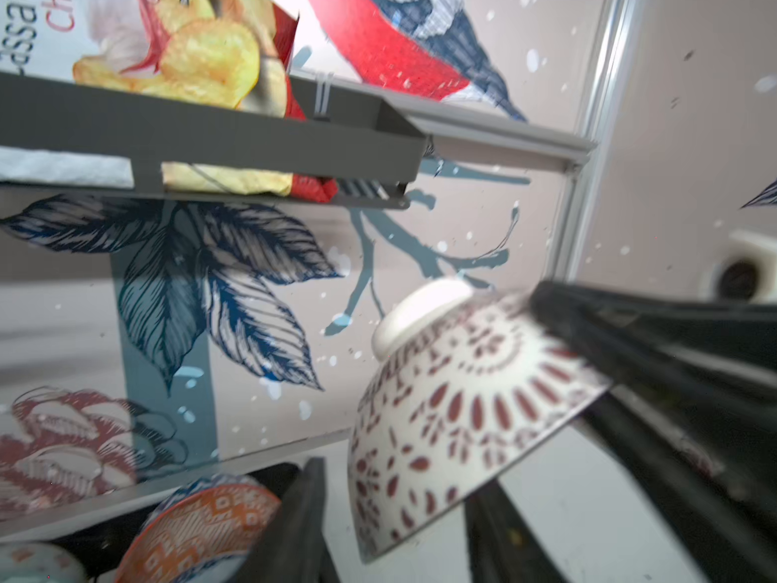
What planar nudge makes the fingers point straight at the white lattice bowl @ (482,384)? (in millimeters) -> 22mm to the right / 31mm up.
The salmon-orange bowl @ (213,525), left of the hand or right of it? -> Left.
what's the forward distance to the salmon-orange bowl @ (213,525) from the fingertips along the tool axis
(in millimeters) -> 81mm.
In the gripper's frame of reference, is the salmon-orange bowl @ (213,525) up or down from the jaws' axis, and how much? (in millimeters) -> 170mm down.
